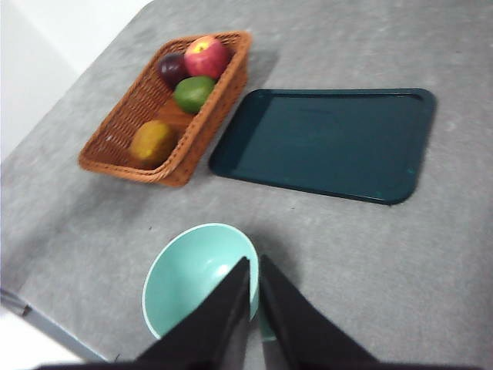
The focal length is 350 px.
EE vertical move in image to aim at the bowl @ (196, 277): down
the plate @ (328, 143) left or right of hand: right
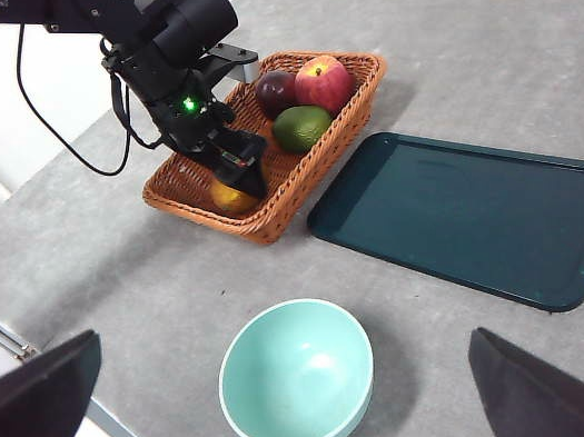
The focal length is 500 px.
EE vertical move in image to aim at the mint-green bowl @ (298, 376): down
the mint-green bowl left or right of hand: right
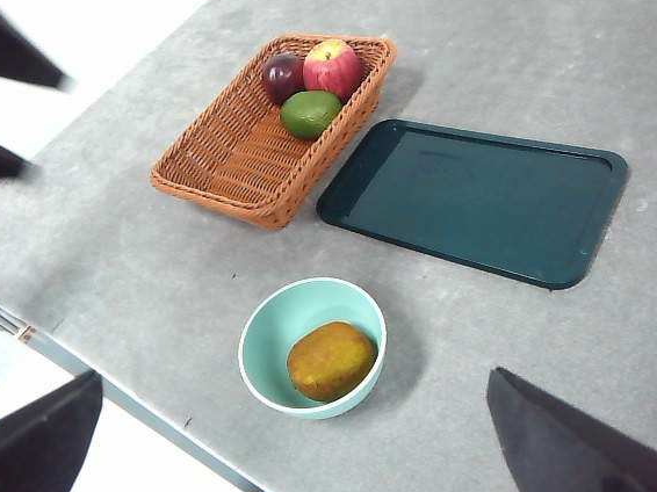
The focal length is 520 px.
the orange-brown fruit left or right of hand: right
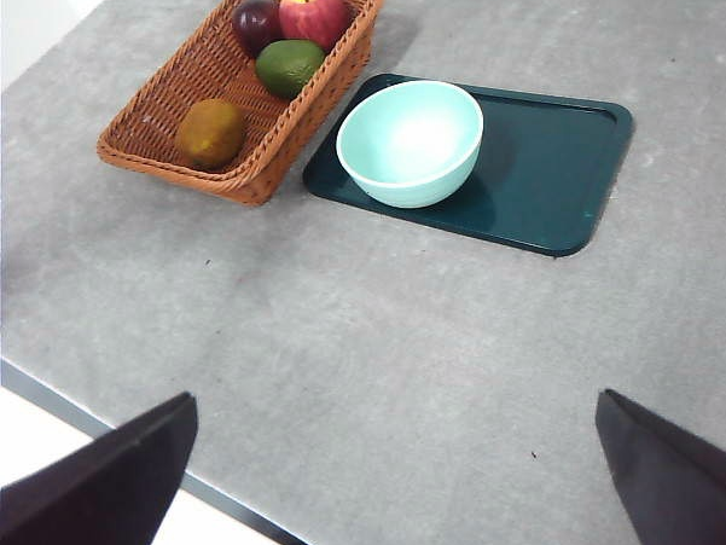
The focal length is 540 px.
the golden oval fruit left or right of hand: left
